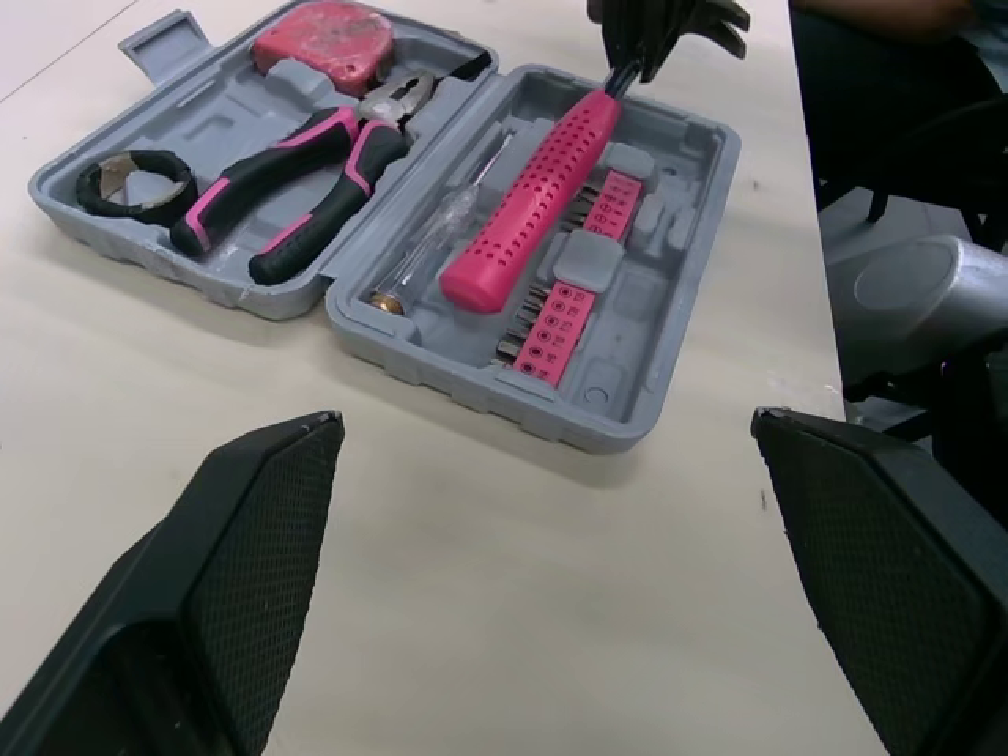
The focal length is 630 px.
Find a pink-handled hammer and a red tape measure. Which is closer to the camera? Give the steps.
Pink-handled hammer: pixel (528, 196), depth: about 21.7 cm
Red tape measure: pixel (323, 32), depth: about 30.7 cm
Compare the depths: 21.7 < 30.7
Closer to the camera: pink-handled hammer
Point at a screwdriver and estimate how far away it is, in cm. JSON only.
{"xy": [459, 213], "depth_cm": 24.9}
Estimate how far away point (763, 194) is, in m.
0.305
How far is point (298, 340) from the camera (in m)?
0.221
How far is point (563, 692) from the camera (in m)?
0.166
